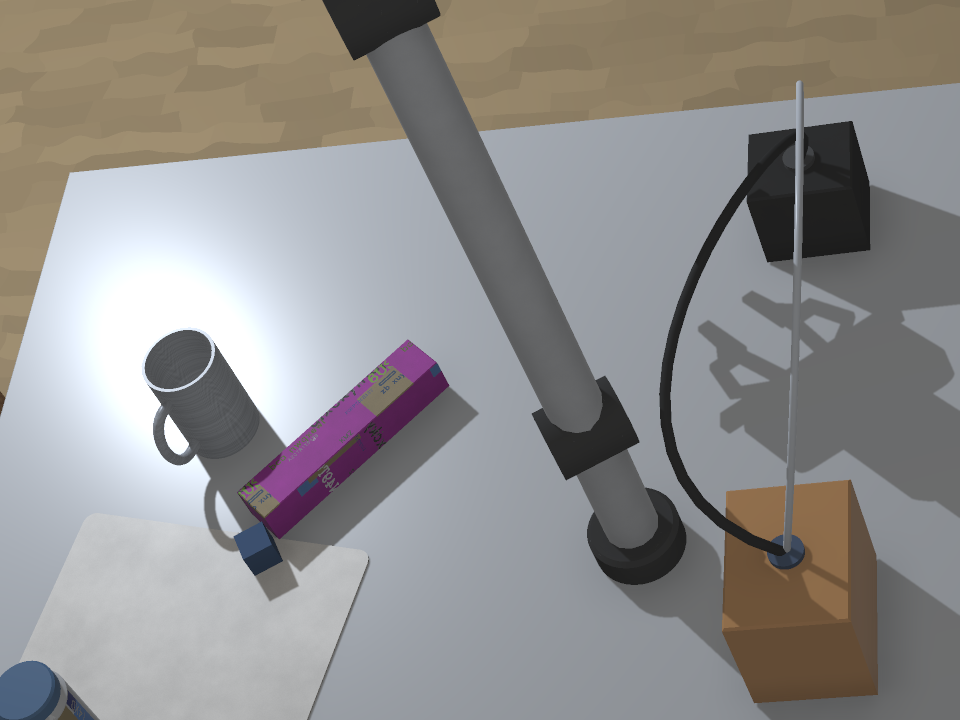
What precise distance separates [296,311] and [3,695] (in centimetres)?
51.6

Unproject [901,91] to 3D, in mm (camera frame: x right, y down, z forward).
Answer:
(388, -247, 2299)

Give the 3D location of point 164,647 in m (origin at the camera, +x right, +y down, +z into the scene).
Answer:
(-0.275, 0.251, 2.180)

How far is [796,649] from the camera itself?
1.90m

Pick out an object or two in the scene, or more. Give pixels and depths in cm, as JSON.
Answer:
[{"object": "cube", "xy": [258, 548], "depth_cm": 217.6}]

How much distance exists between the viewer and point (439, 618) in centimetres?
211.3

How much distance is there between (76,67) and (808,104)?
5.259 ft

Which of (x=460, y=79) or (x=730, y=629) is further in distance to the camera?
(x=460, y=79)

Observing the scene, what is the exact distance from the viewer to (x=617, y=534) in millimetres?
2040

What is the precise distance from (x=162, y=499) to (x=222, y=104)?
1.32 metres

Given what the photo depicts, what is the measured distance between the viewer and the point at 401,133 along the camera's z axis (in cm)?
336.4

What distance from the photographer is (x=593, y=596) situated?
208.0cm

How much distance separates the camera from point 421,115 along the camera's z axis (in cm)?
169.3

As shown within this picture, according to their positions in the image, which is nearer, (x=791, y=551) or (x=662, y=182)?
(x=791, y=551)

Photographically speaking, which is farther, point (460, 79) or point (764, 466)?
point (460, 79)

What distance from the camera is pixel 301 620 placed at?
7.062 feet

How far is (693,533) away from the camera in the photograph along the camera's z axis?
2087mm

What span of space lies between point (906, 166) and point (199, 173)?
28.25 inches
